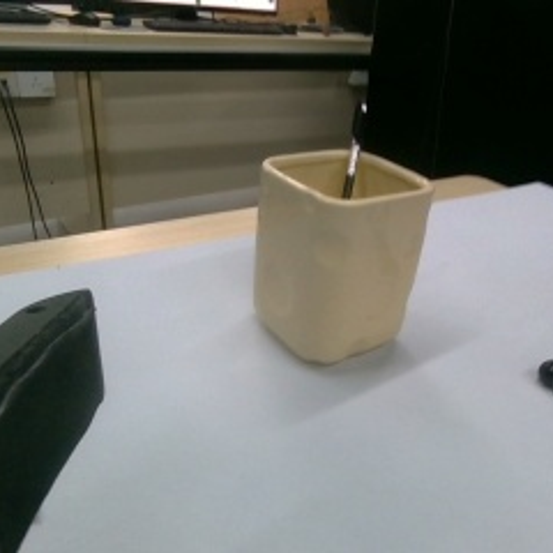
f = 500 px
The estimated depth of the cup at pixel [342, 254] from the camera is 258 mm.
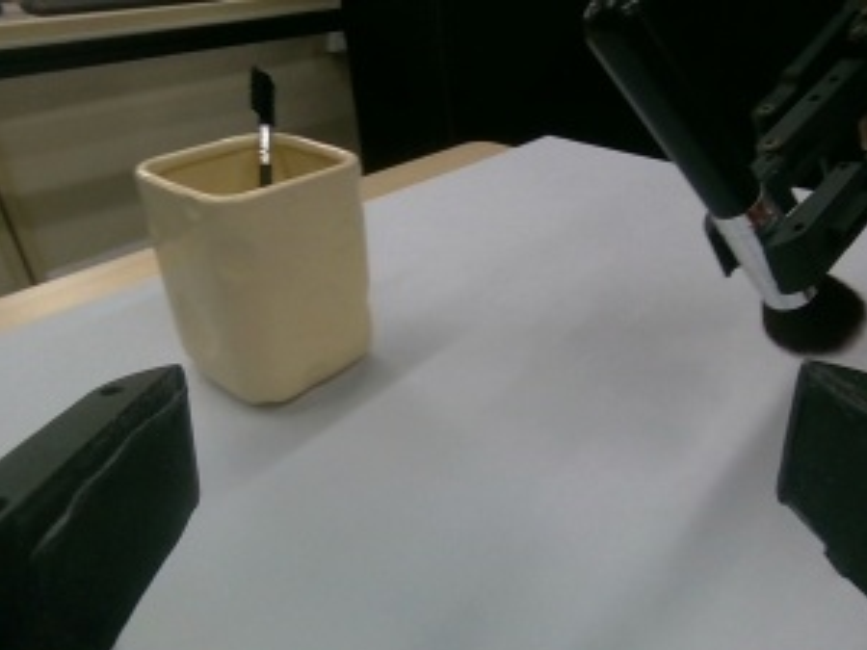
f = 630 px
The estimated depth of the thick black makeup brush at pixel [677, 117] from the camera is 169 mm.
